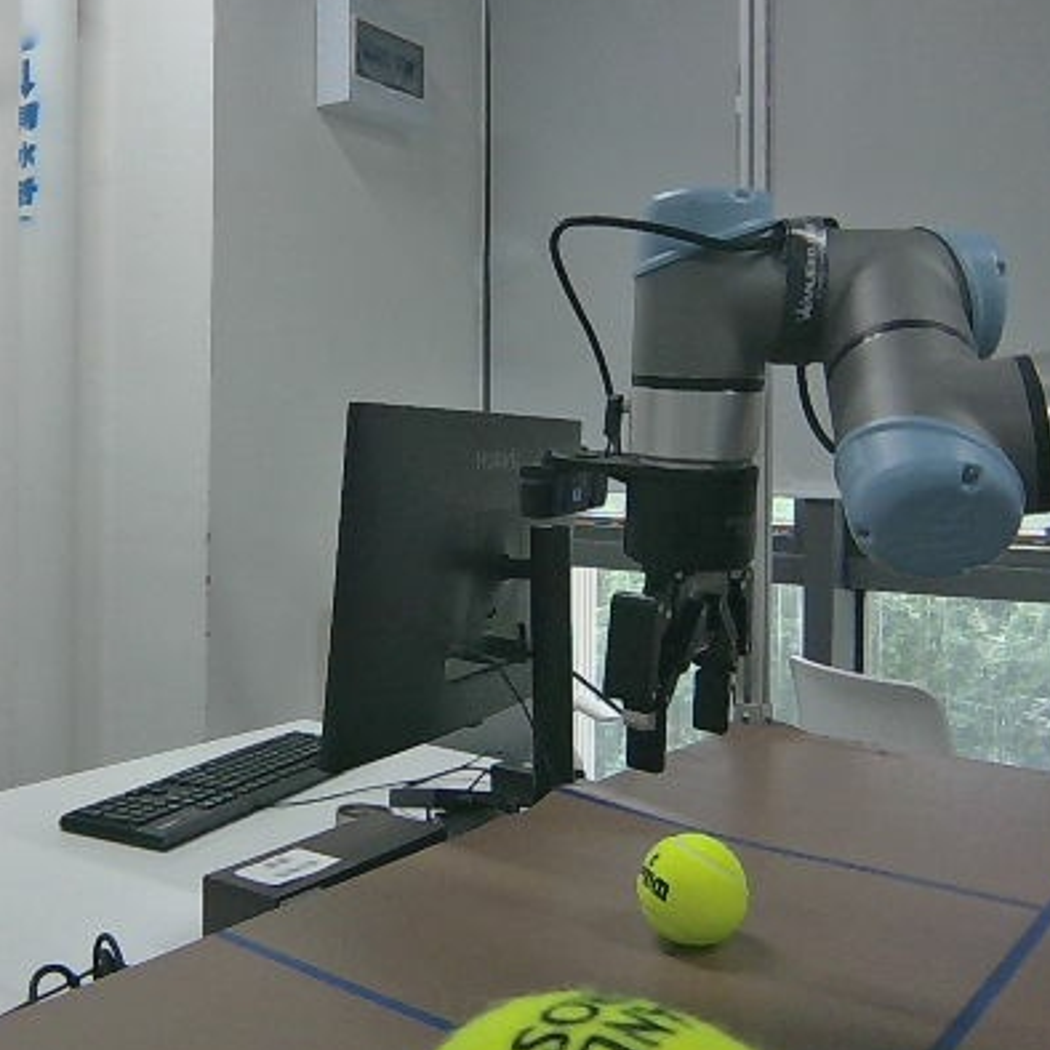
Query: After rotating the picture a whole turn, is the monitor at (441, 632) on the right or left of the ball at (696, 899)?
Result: left
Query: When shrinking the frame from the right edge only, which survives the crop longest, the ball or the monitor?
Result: the monitor
